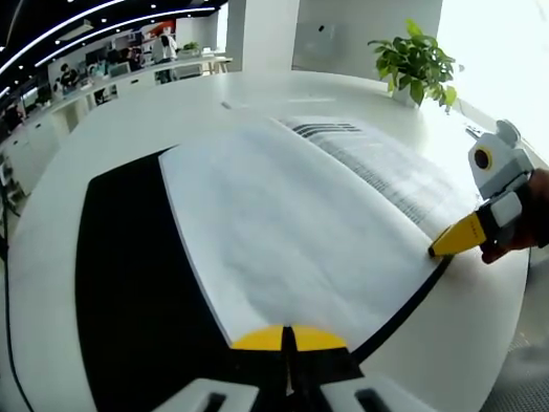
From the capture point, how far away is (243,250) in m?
0.158

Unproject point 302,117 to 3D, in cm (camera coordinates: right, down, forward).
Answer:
(4.5, -14.8, 34.8)

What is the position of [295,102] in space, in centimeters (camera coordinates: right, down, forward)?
(4.7, -24.2, 47.3)

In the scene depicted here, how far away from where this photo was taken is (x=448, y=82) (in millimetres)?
560

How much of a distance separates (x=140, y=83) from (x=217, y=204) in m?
2.223

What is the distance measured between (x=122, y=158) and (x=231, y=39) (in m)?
2.950

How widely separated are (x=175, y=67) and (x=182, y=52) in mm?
2345

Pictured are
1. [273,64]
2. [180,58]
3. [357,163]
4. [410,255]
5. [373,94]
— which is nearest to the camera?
[410,255]

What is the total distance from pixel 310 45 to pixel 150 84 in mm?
2343

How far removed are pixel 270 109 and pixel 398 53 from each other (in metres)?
0.641

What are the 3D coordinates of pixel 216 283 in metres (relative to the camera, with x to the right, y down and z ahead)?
(-0.039, 0.051, 0.137)

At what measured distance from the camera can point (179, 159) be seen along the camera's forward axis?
0.254 m

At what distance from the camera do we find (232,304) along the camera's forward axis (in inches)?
4.97

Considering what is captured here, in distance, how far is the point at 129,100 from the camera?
590 millimetres

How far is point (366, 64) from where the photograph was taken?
7.179ft

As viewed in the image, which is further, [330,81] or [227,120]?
[330,81]

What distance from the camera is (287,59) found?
8.257 feet

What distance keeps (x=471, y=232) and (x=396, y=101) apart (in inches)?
32.54

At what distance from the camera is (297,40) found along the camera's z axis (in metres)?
2.801

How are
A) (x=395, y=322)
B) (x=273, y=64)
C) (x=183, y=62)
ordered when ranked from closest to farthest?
(x=395, y=322)
(x=183, y=62)
(x=273, y=64)

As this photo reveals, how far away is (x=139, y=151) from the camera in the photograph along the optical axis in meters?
0.280

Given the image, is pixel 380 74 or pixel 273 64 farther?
pixel 273 64
